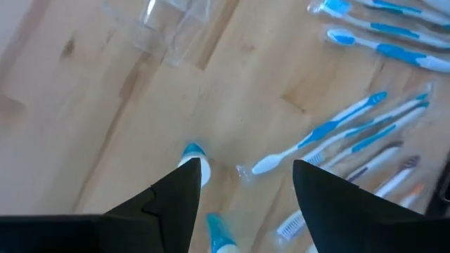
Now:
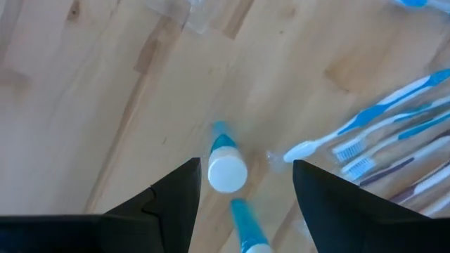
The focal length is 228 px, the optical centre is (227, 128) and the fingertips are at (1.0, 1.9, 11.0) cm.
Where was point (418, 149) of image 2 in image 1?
[370, 159]
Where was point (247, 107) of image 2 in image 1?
[217, 127]
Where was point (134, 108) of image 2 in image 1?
[116, 130]
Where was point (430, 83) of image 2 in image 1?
[370, 103]
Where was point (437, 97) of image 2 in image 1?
[378, 114]
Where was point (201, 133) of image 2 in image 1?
[177, 149]
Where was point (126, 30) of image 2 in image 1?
[113, 63]
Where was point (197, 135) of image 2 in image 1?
[173, 151]
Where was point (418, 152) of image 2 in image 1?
[369, 163]
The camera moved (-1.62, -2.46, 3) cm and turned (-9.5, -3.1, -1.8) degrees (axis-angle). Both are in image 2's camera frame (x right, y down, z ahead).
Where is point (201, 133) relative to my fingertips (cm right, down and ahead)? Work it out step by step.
Match in image 1: (177, 149)
Lens distortion: small
With the camera's turn undone = (177, 149) rotated by (9.5, 3.1, 1.8) degrees = (190, 110)
Disparity in y = 110 - 133 = -23 px
Pixels from centre = 110 - 128 = -18 px
Depth = (focal length * move down - pixels from centre * move ahead) / disparity = (228 * (-2.46) - (-18) * 3) / (-23) = (-560.88 - (-54)) / (-23) = -506.88 / (-23) = 22.0 cm
Right of the camera = (x - centre x) * depth / focal length = (201 - 227) * 22.0 / 228 = -2.5 cm
Down from the camera = (y - centre y) * depth / focal length = (133 - 128) * 22.0 / 228 = 0.5 cm
From the fingertips = (right, down, depth) - fingertips = (-2.5, 0.5, 22.0) - (1.0, 1.9, 11.0) = (-3.5, -1.4, 11.0) cm
If I closed now, would that point be between the fingertips? no
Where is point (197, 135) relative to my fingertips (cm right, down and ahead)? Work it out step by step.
Match in image 1: (173, 151)
Lens distortion: small
With the camera's turn undone = (173, 151) rotated by (9.5, 3.1, 1.8) degrees = (186, 112)
Disparity in y = 112 - 135 = -23 px
Pixels from centre = 112 - 128 = -16 px
Depth = (focal length * move down - pixels from centre * move ahead) / disparity = (228 * (-2.46) - (-16) * 3) / (-23) = (-560.88 - (-48)) / (-23) = -512.88 / (-23) = 22.3 cm
Right of the camera = (x - centre x) * depth / focal length = (197 - 227) * 22.3 / 228 = -2.9 cm
Down from the camera = (y - centre y) * depth / focal length = (135 - 128) * 22.3 / 228 = 0.7 cm
From the fingertips = (right, down, depth) - fingertips = (-2.9, 0.7, 22.3) - (1.0, 1.9, 11.0) = (-3.9, -1.2, 11.3) cm
If I closed now, would that point be between the fingertips? no
